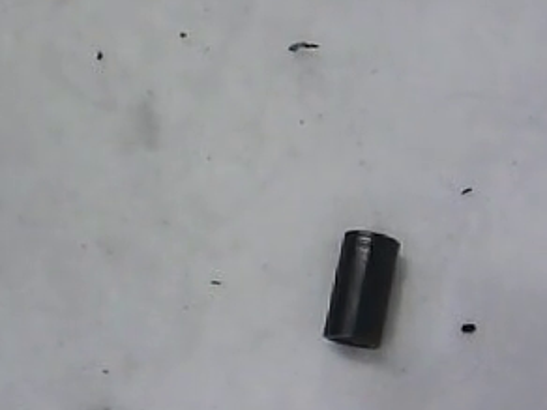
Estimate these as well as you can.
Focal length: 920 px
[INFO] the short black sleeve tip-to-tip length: 3.5 centimeters.
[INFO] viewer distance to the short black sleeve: 28.0 centimeters.
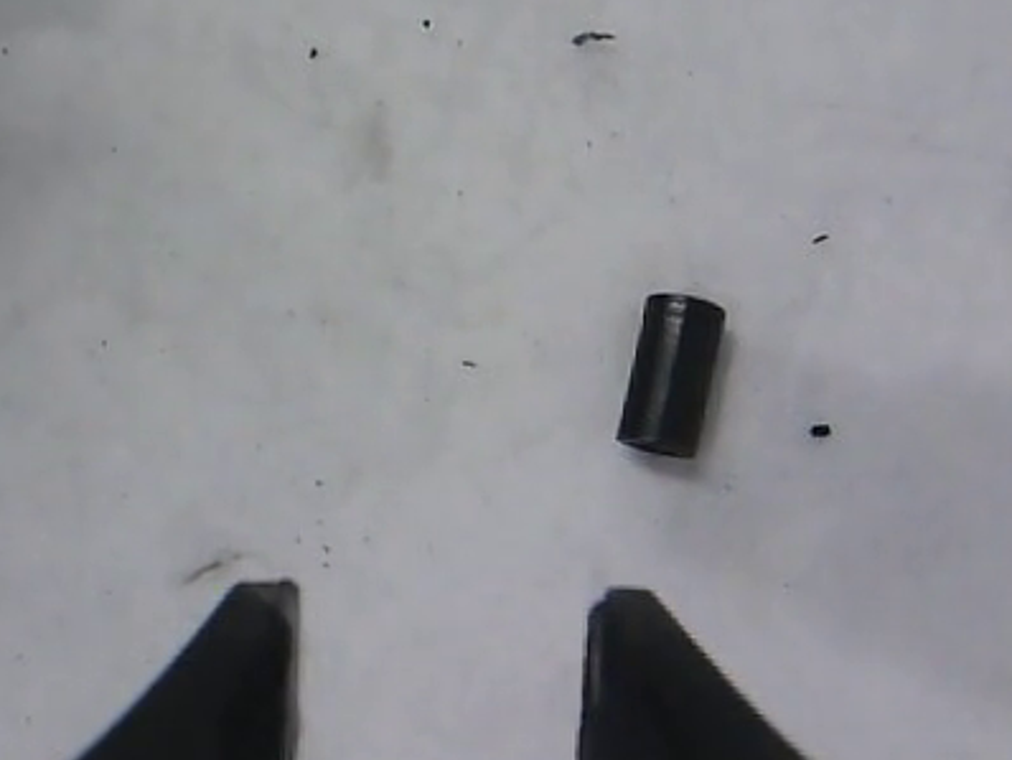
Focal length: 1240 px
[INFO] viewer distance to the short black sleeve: 27.6 centimeters.
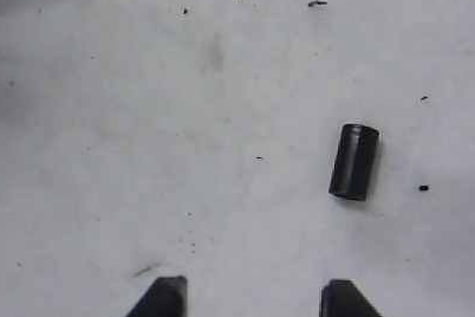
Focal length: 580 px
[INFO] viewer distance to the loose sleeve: 27.3 centimeters.
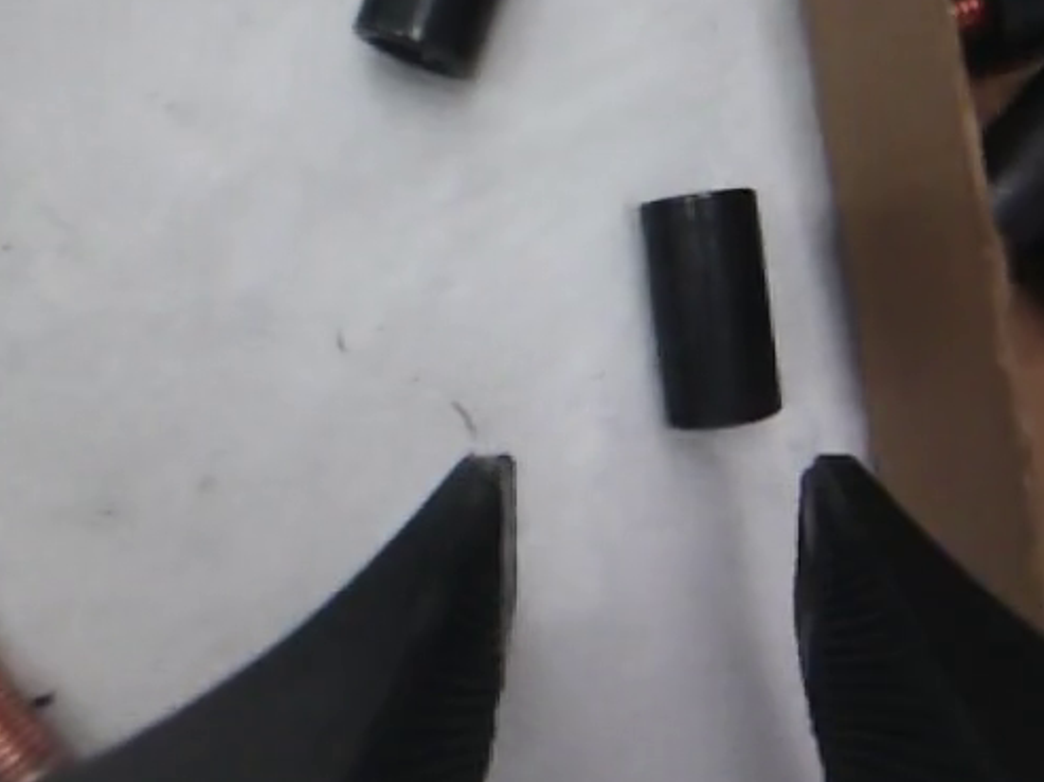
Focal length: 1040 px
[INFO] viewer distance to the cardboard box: 14.1 centimeters.
